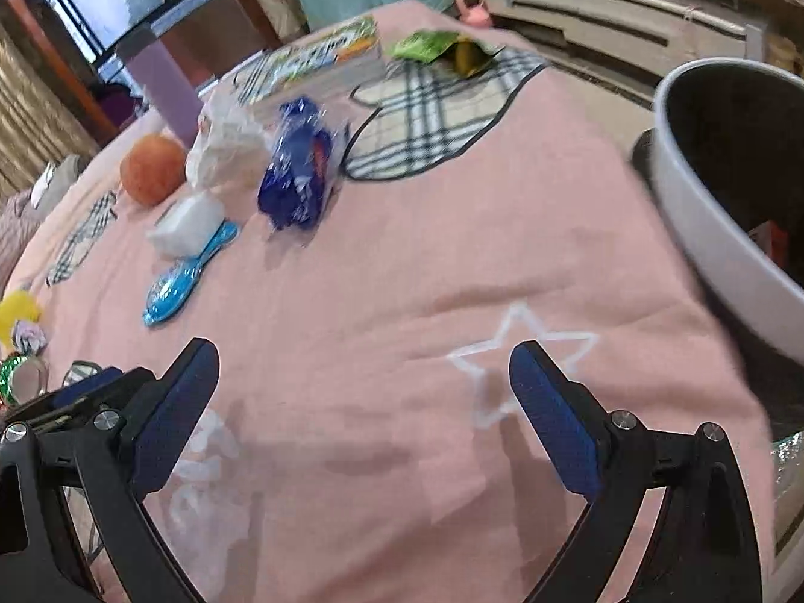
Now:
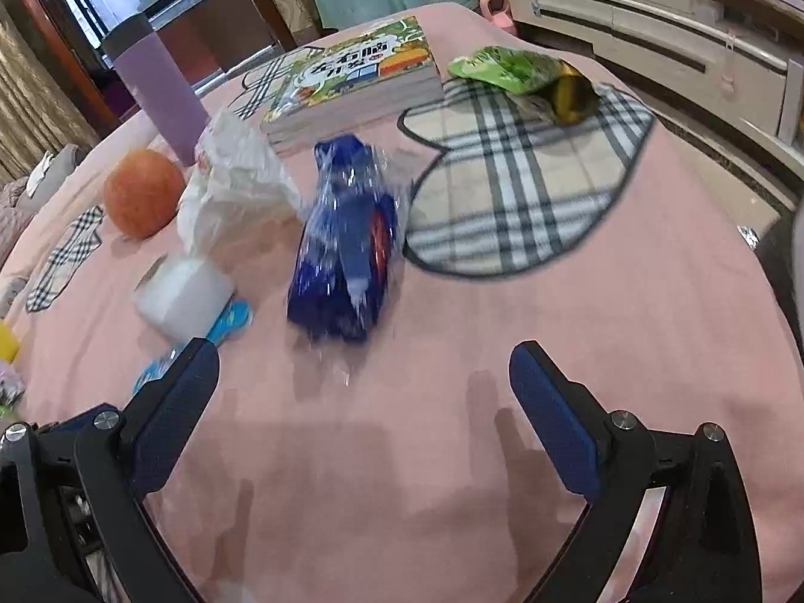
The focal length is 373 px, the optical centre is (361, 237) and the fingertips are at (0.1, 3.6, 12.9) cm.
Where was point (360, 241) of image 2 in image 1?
[305, 156]
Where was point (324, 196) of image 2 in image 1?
[284, 133]
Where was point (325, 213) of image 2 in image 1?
[283, 141]
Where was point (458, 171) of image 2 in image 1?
[386, 120]
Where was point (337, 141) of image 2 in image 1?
[296, 102]
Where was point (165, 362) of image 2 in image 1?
[174, 273]
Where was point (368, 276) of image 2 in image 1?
[310, 176]
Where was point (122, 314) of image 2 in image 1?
[137, 259]
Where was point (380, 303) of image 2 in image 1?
[322, 199]
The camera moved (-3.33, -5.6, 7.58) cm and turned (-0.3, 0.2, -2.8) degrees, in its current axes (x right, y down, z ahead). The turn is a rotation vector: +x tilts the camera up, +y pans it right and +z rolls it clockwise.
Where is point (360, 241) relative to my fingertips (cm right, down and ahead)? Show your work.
Match in image 1: (305, 156)
Lens distortion: small
Without the rotation = (305, 156) rotated by (0.3, -0.2, 2.8) degrees = (308, 151)
Disparity in y = 151 - 241 = -90 px
Pixels from centre = 151 - 237 = -86 px
Depth = (focal length · move down - pixels from centre · move ahead) / disparity = (373 · (-5.6) - (-86) · 7.58) / (-90) = (-2088.8 - (-651.88)) / (-90) = -1436.92 / (-90) = 16.0 cm
Right of the camera = (x - centre x) · depth / focal length = (360 - 361) · 16.0 / 373 = 0.0 cm
Down from the camera = (y - centre y) · depth / focal length = (241 - 237) · 16.0 / 373 = 0.2 cm
Offset = (right, down, depth) - fingertips = (0.0, 0.2, 16.0) - (0.1, 3.6, 12.9) = (-0.1, -3.4, 3.1) cm
Would the fingertips close on that exact spot? no
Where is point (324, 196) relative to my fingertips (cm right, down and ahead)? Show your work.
Match in image 1: (284, 133)
Lens distortion: too large to triangulate
Depth ≈ 16.3 cm
Right of the camera = (x - centre x) · depth / focal length = (324 - 361) · 16.3 / 373 = -1.6 cm
Down from the camera = (y - centre y) · depth / focal length = (196 - 237) · 16.3 / 373 = -1.8 cm
Offset = (right, down, depth) - fingertips = (-1.6, -1.8, 16.3) - (0.1, 3.6, 12.9) = (-1.7, -5.4, 3.4) cm
Would the fingertips close on that exact spot? no
